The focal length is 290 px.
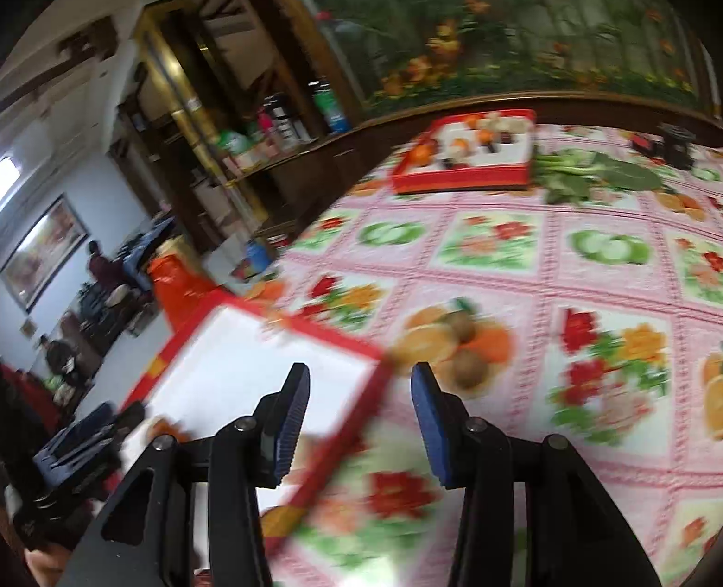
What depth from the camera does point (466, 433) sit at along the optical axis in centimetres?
7.2

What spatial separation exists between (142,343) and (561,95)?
379.7 cm

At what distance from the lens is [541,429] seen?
0.123 m

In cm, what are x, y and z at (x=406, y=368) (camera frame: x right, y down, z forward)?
(3.2, 5.2, 19.3)

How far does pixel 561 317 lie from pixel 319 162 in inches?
55.72

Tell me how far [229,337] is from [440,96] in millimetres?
1251

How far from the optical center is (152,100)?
2.504 metres

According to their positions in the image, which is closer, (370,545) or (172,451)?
(172,451)

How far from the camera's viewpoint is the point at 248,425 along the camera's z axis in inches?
2.94

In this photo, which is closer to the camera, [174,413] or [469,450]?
[469,450]

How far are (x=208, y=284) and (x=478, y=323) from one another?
930 mm

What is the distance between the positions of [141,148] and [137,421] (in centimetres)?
388.3

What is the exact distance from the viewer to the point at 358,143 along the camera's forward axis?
4.308 ft

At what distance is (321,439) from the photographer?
6.59 inches

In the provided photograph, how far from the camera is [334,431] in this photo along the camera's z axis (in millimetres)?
144

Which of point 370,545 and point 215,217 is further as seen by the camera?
point 215,217

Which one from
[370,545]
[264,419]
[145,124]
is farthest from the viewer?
[145,124]

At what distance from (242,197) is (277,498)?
2.146 meters

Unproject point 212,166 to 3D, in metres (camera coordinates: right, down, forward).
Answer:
(-1.135, -0.978, 1.817)

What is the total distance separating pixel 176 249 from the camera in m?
0.872

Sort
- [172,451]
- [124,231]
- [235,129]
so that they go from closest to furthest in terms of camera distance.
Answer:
[172,451]
[235,129]
[124,231]

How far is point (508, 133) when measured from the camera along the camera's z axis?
37.0 cm

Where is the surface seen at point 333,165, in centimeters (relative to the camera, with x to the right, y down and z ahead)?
(-14.1, -66.5, 137.1)
